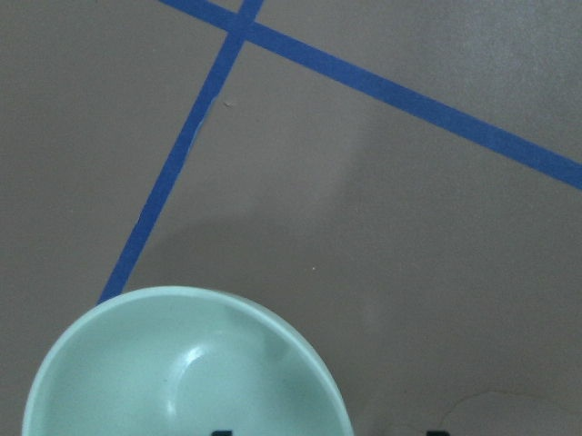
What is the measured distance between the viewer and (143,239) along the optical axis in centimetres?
21.9

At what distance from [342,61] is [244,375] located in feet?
0.52

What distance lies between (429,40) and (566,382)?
0.16m

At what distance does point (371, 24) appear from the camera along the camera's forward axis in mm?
196

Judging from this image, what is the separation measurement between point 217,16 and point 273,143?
0.07m

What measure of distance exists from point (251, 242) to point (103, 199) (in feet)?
0.28

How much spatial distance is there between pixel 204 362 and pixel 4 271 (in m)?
0.13

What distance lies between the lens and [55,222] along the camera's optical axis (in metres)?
0.23

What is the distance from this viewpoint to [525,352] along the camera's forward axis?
7.22 inches

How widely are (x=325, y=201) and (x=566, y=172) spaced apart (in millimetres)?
105

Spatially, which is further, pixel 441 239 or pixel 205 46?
pixel 205 46

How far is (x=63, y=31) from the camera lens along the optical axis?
8.98 inches

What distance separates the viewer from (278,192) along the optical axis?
205mm

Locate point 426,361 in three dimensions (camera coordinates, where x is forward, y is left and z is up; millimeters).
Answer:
(191, -62, -66)

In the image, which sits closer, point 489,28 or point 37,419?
point 37,419

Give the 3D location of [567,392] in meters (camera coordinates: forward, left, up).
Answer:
(0.180, -0.120, -0.076)

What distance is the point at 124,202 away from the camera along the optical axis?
221mm

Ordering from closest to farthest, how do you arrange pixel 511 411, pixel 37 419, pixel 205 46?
pixel 37 419 → pixel 511 411 → pixel 205 46

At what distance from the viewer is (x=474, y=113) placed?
0.616 ft

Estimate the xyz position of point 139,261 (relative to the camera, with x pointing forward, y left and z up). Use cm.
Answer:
(21.9, 7.9, -2.3)

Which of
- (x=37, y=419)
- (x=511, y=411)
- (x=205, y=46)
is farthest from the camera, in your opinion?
(x=205, y=46)

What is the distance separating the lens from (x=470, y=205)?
0.616 ft
